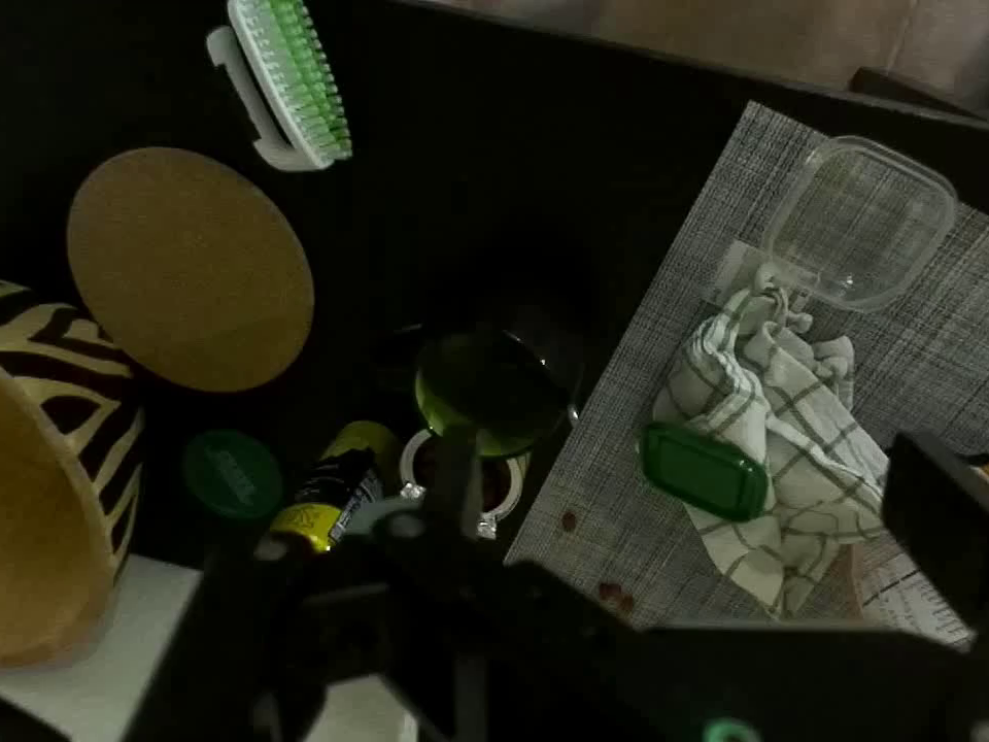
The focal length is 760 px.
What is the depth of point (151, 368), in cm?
58.1
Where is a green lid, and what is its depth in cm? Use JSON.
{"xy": [701, 470], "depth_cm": 50.1}
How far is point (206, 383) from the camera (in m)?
0.581
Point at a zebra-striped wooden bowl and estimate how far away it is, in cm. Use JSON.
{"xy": [23, 563], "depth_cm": 58.7}
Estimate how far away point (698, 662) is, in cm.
8.4
